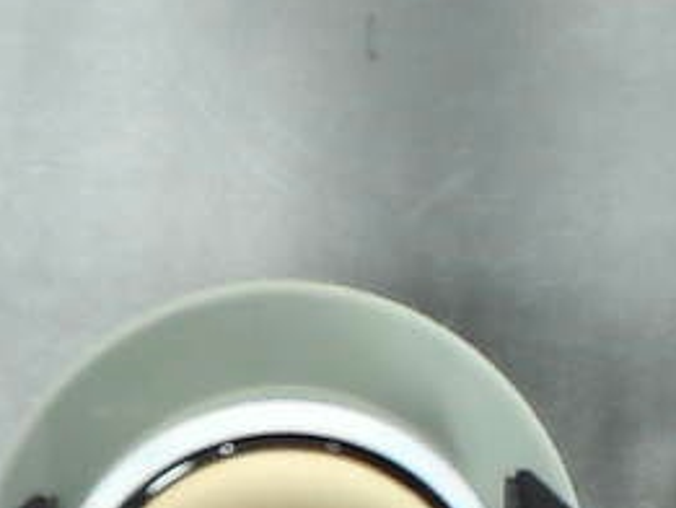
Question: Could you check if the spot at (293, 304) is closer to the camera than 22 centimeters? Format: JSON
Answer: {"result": true}

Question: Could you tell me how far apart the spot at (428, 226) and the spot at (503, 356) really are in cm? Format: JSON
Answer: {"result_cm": 4.9}

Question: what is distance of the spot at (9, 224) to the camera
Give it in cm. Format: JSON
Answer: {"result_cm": 39.1}

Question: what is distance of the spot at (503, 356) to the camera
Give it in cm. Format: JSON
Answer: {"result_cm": 38.4}

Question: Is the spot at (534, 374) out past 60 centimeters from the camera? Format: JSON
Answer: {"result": false}

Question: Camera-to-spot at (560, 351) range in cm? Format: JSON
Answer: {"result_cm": 38.4}

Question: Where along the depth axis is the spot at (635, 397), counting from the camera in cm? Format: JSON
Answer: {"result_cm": 38.1}

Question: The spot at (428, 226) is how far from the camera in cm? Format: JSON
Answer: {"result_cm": 39.0}

